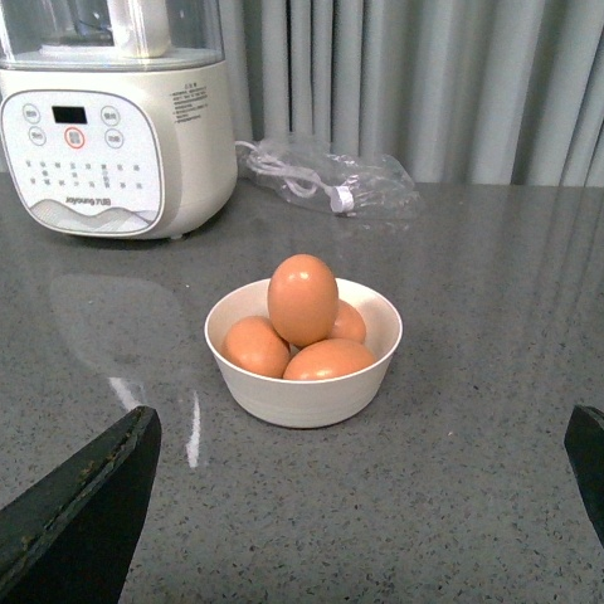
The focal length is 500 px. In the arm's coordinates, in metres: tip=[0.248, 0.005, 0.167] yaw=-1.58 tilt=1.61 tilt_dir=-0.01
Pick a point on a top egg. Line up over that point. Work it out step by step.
Top egg: pixel (303, 298)
Where the gripper would land: below the picture
Error right in the picture ≈ -0.016 m
Error up in the picture ≈ 0.171 m
Picture right, in the arm's axes = (cos(yaw), sin(yaw)) = (cos(-1.58), sin(-1.58)) = (-0.009, -1.000)
Picture up, in the arm's axes = (-sin(yaw), cos(yaw)) = (1.000, -0.009)
Move = error right × picture right + error up × picture up = -0.016 × (-0.009, -1.000) + 0.171 × (1.000, -0.009) = (0.171, 0.014) m
Target = tip + move = (0.248, 0.005) + (0.171, 0.014) = (0.419, 0.019) m
Length of the move = √(0.171² + 0.014²) = 0.172 m
Lined up to begin with (within 0.02 m)? 0.172 ≥ 0.02, so no
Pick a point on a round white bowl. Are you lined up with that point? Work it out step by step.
Round white bowl: pixel (306, 391)
Where the gripper would land: below the picture
Error right in the picture ≈ -0.014 m
Error up in the picture ≈ 0.130 m
Picture right, in the arm's axes = (cos(yaw), sin(yaw)) = (cos(-1.58), sin(-1.58)) = (-0.009, -1.000)
Picture up, in the arm's axes = (-sin(yaw), cos(yaw)) = (1.000, -0.009)
Move = error right × picture right + error up × picture up = -0.014 × (-0.009, -1.000) + 0.130 × (1.000, -0.009) = (0.130, 0.013) m
Target = tip + move = (0.248, 0.005) + (0.130, 0.013) = (0.378, 0.018) m
Length of the move = √(0.130² + 0.013²) = 0.131 m
Lined up (within 0.02 m)? 0.131 ≥ 0.02, so no
